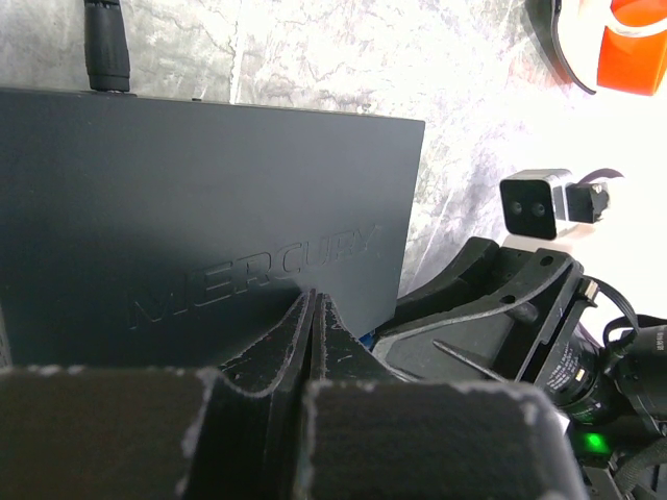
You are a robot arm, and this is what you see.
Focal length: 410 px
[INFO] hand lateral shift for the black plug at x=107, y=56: Left 1.9 in.
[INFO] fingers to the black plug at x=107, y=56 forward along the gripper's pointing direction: 0.7 in.
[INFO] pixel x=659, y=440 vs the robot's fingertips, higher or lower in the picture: Lower.
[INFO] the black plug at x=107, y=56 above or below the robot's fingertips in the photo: Above.
